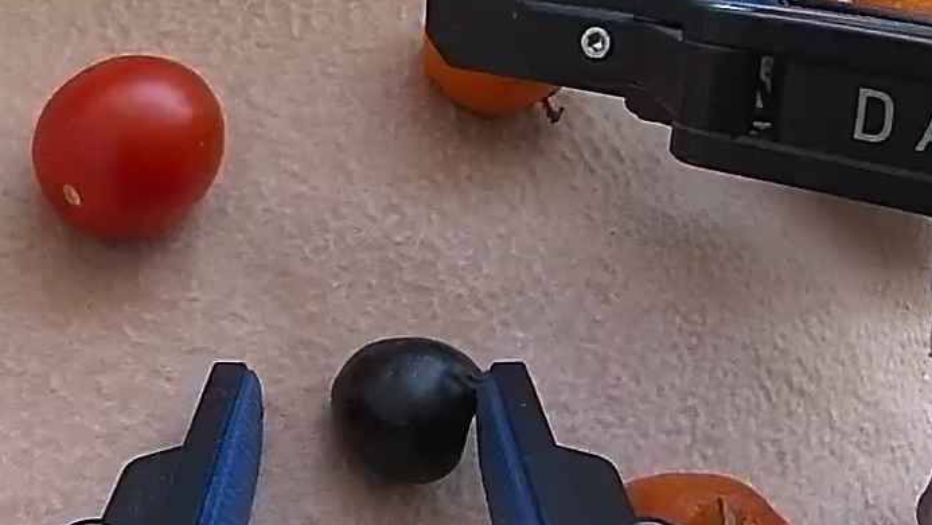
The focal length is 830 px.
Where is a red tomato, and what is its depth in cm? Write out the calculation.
Position in the image: (128, 148)
Endpoints: (31, 148), (225, 148)
Span in the image = 225 - 31 = 194 px
Actual span: about 3.2 cm
Depth = focal length * actual span / span in the image = 830 * 3.2 / 194 = 13.7 cm
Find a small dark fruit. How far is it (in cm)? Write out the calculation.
Position in the image: (404, 407)
Endpoints: (389, 483), (414, 339)
Span in the image = sqrt((414 - 389)^2 + (483 - 339)^2) = 146 px
Actual span: about 2.3 cm
Depth = focal length * actual span / span in the image = 830 * 2.3 / 146 = 13.1 cm
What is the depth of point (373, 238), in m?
0.156
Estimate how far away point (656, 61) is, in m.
0.114
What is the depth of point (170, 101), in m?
0.131
